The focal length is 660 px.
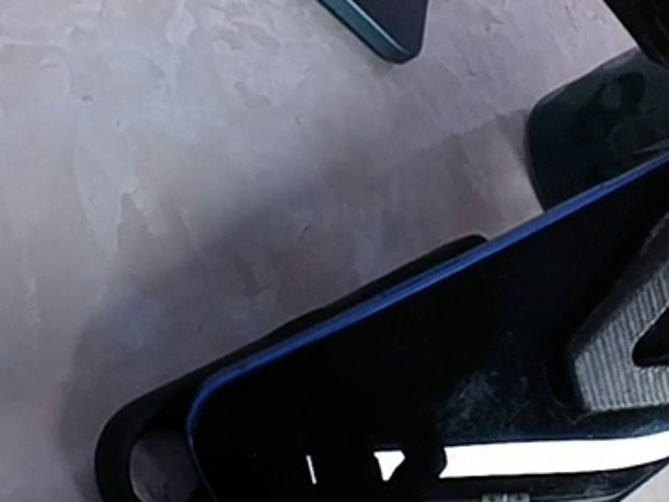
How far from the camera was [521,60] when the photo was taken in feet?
1.040

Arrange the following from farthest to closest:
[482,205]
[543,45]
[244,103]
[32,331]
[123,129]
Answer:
[543,45], [482,205], [244,103], [123,129], [32,331]

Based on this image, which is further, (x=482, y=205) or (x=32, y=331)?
(x=482, y=205)

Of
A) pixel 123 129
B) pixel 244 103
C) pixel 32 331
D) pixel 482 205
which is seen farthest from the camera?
pixel 482 205

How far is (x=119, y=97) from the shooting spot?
0.144m

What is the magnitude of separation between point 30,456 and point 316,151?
114mm

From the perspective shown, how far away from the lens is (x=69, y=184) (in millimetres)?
129

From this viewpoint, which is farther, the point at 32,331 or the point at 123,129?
the point at 123,129

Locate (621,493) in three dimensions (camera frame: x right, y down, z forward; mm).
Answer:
(68, 57, 137)

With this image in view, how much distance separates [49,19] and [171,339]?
7.9cm

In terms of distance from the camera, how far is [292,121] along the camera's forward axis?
0.183 metres

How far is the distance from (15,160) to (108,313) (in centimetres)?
3.7

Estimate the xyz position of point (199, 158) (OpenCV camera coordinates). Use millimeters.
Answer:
(-33, -22, 156)

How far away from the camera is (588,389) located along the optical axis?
0.127 metres

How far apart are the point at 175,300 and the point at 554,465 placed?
9.0 cm

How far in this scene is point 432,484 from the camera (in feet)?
0.403

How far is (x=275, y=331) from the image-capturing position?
15.4 cm

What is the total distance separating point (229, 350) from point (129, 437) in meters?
0.037

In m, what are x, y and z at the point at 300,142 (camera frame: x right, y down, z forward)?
(-0.010, -0.030, 0.182)

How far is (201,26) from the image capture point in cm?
16.9

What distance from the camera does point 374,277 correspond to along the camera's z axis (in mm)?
187

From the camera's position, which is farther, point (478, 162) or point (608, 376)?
point (478, 162)

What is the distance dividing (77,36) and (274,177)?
6.2 cm
